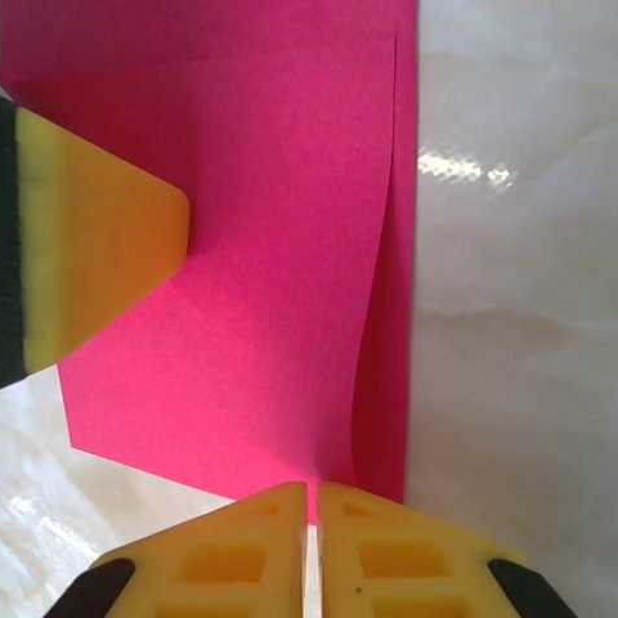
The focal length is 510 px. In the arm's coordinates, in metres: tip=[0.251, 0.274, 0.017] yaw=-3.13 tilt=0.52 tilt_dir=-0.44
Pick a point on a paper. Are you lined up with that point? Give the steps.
Paper: at (273, 283)
Going straight down, the gripper lands at: (329, 488)
Offset right in the image ~ -0.012 m
Offset up in the image ~ 0.039 m
Image right, in the arm's axes = (cos(yaw), sin(yaw)) = (cos(-3.13), sin(-3.13)) = (-1.000, -0.012)
Image up, in the arm's axes = (-sin(yaw), cos(yaw)) = (0.012, -1.000)
Move = offset right * image right + offset up * image up = -0.012 * (-1.000, -0.012) + 0.039 * (0.012, -1.000) = (0.012, -0.039) m
Goal = tip + move = (0.251, 0.274) + (0.012, -0.039) = (0.263, 0.235) m
Length of the move = sqrt(0.012**2 + (-0.039)**2) = 0.041 m
Lined up (within 0.02 m)? 0.041 >= 0.02, so no
